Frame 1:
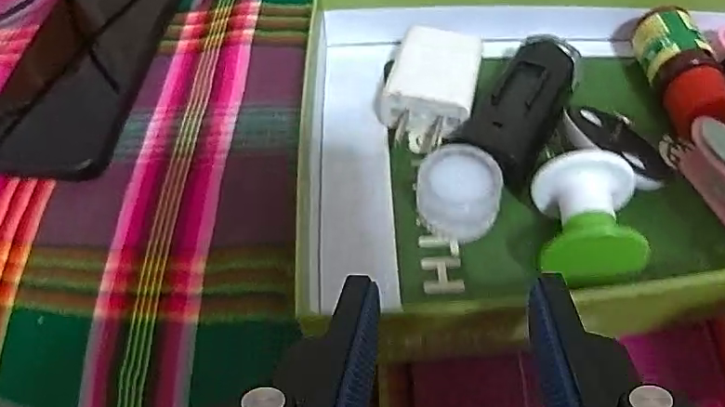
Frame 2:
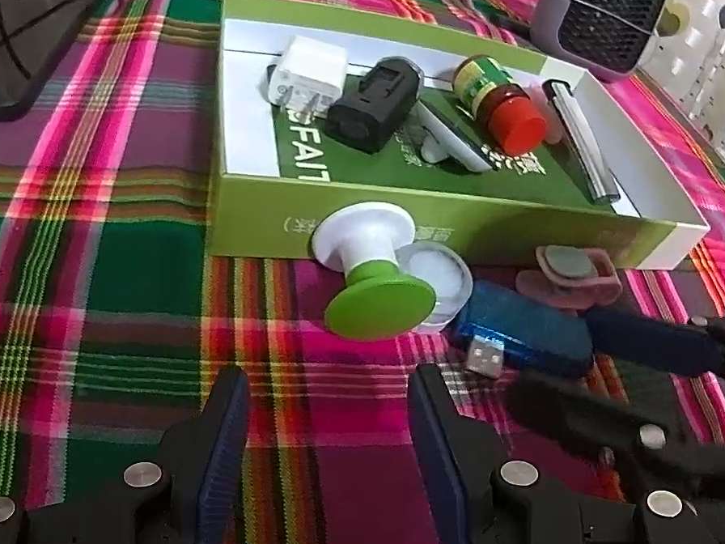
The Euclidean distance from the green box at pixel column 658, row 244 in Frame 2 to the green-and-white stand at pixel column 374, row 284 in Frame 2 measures 161 millimeters.
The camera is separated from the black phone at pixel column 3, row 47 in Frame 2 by 202 millimeters.
